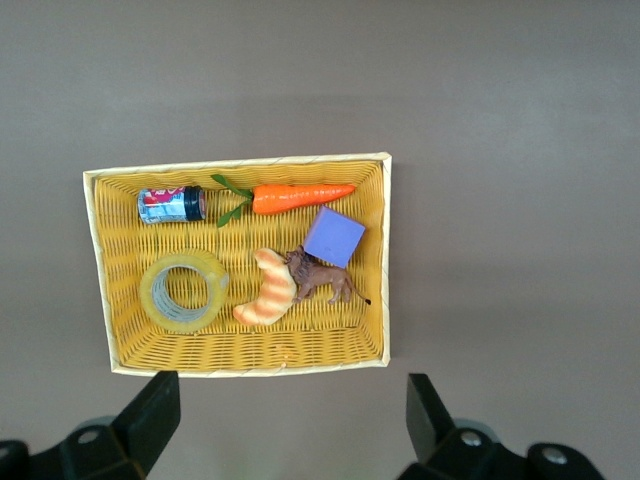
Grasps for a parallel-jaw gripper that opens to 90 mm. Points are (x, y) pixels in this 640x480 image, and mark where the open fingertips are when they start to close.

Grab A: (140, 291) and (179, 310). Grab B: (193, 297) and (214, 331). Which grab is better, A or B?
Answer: B

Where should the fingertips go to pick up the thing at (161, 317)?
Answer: [[153, 254], [175, 276]]

